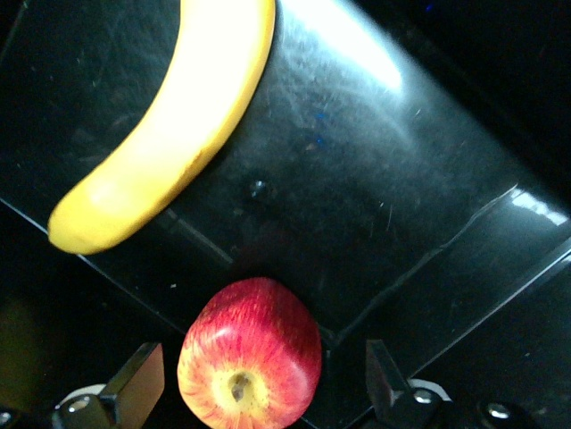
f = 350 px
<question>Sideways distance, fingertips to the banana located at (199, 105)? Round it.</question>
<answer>3 cm left.</answer>
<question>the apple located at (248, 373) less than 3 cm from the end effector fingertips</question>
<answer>Yes.</answer>
